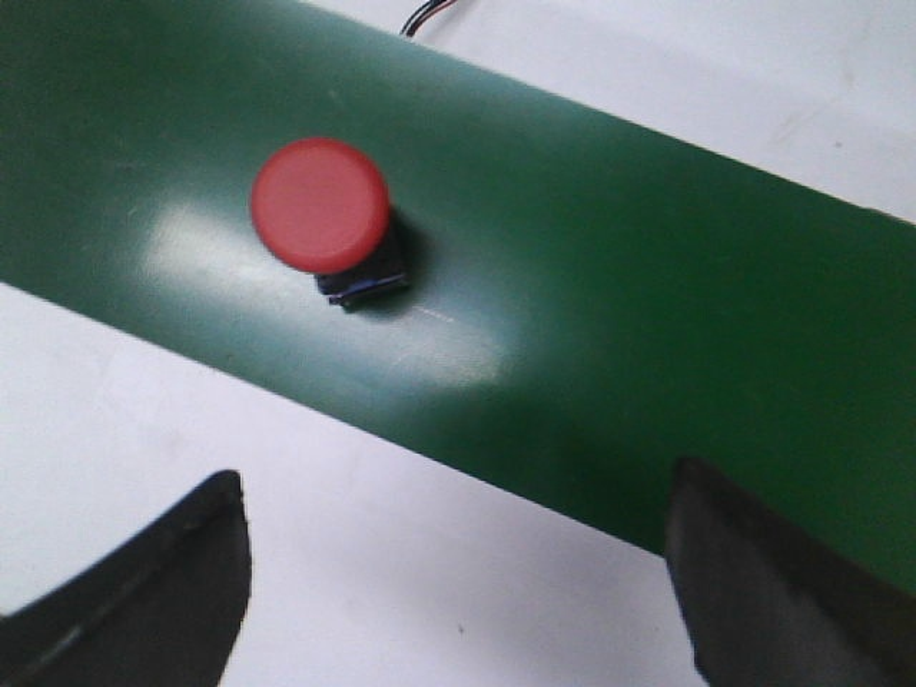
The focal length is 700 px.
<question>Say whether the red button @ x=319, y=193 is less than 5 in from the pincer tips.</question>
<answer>yes</answer>
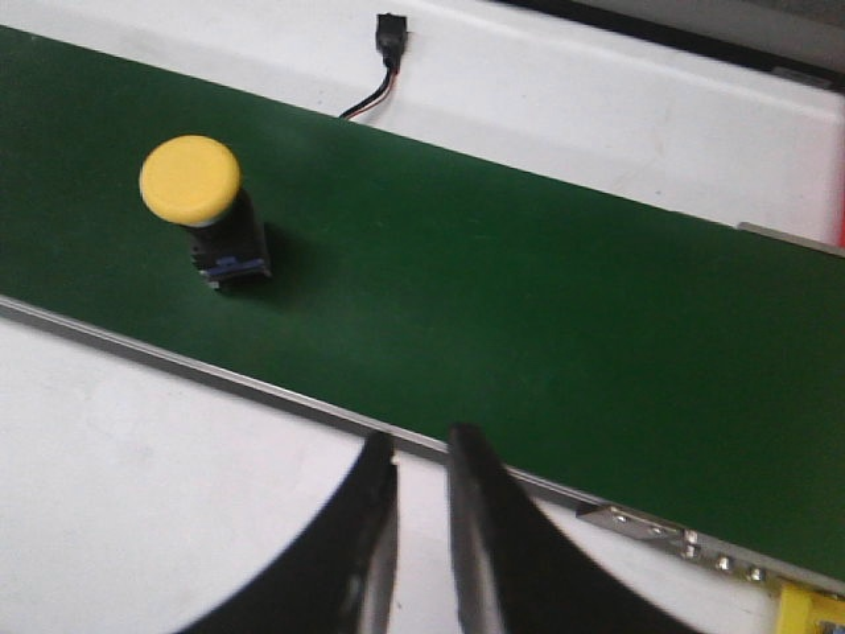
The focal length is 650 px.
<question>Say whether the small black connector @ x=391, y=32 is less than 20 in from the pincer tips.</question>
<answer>yes</answer>
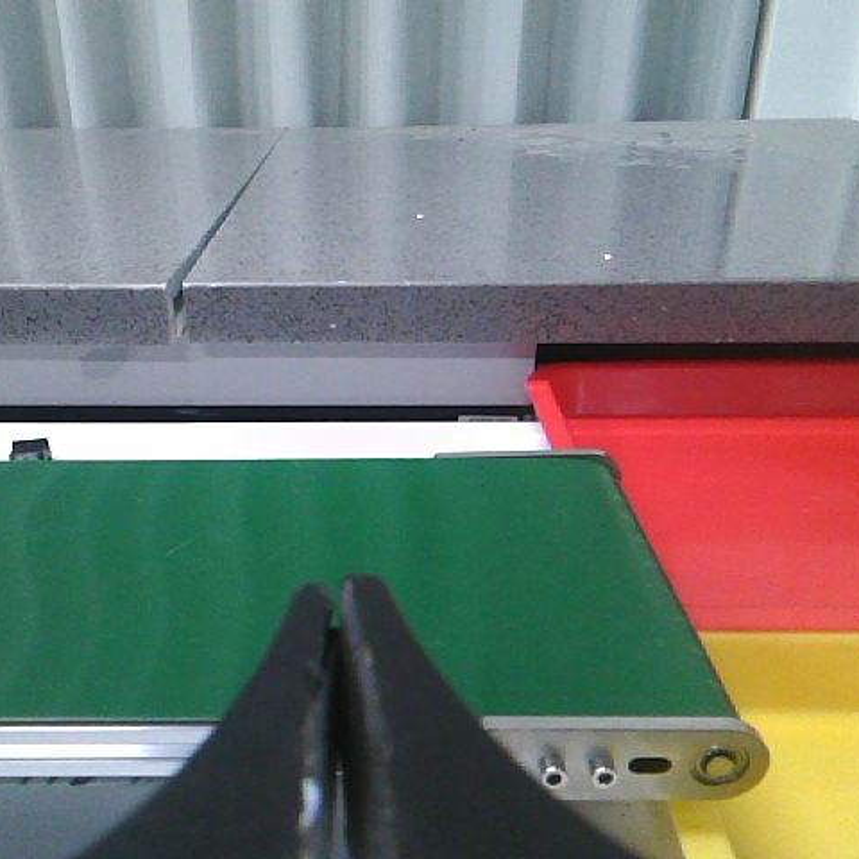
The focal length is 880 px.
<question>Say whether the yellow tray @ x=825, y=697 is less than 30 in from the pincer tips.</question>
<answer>yes</answer>
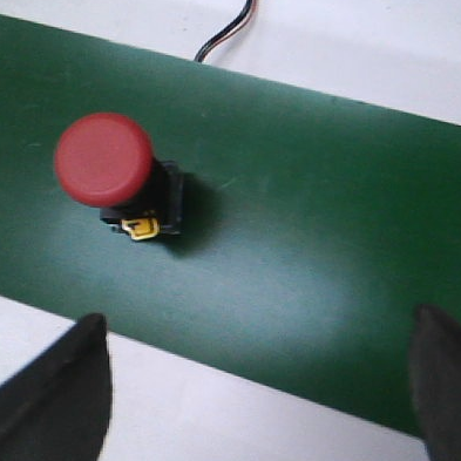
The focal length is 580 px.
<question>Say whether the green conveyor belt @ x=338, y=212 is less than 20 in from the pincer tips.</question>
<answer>yes</answer>
